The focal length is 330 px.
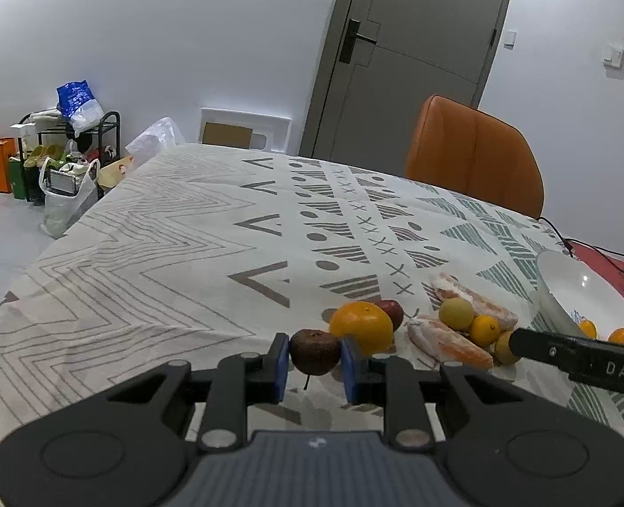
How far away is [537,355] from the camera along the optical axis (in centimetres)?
16.6

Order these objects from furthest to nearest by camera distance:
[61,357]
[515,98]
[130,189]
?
[515,98], [130,189], [61,357]

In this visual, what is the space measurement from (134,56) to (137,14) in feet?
0.77

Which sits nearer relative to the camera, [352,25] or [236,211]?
[236,211]

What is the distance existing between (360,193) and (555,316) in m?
0.27

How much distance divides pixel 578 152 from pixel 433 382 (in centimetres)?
132.3

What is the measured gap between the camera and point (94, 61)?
1.26 m

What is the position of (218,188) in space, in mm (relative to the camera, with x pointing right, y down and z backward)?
(-103, -72, -351)

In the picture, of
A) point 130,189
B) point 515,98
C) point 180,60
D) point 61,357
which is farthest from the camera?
point 180,60

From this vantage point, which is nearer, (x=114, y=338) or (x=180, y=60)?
(x=114, y=338)

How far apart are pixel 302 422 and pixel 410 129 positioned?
5.754 ft

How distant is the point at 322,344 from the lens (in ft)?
0.45

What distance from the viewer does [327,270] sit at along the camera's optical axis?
0.849 feet

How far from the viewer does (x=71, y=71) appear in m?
1.26

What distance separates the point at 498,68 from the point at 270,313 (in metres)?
1.85

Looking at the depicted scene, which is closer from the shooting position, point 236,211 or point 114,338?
point 114,338

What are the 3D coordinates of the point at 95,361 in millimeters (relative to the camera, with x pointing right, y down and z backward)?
(-121, 59, -149)

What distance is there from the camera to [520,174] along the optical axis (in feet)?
2.57

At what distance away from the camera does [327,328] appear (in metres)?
0.22

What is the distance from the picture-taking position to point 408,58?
142.6cm

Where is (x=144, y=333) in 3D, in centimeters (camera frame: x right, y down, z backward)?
(-9.9, 4.7, -17.4)

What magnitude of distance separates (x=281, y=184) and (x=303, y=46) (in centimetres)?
135.0

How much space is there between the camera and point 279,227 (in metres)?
0.30
